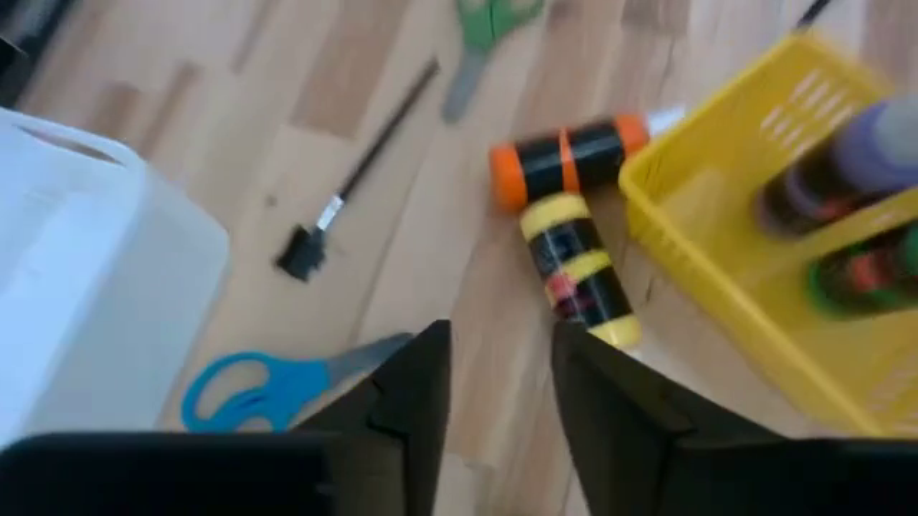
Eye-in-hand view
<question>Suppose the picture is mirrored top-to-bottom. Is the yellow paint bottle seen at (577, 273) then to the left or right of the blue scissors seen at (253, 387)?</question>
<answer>right</answer>
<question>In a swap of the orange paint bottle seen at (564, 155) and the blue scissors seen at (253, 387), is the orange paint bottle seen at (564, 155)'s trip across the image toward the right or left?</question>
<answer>left</answer>
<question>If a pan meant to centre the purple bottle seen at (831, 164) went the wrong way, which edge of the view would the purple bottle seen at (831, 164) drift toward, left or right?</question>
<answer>right</answer>
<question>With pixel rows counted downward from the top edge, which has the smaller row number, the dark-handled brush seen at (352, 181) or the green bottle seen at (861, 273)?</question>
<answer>the dark-handled brush</answer>
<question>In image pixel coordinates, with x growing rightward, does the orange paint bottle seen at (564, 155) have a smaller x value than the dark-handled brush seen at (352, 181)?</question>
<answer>no</answer>
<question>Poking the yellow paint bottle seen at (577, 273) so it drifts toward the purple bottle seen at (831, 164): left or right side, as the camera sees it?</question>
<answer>left</answer>
